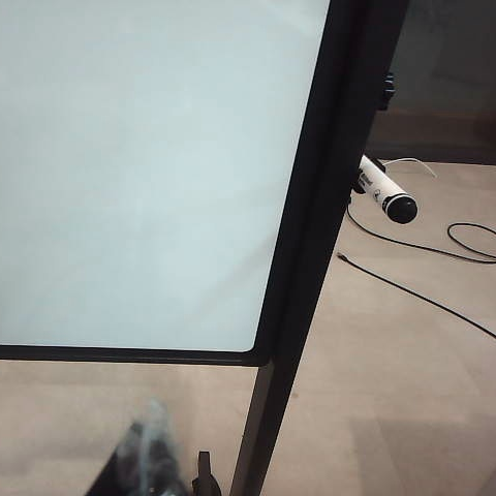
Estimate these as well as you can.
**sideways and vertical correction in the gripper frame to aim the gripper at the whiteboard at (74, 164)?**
Left by 6.7cm, down by 2.7cm

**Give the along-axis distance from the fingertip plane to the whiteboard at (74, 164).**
21.2cm

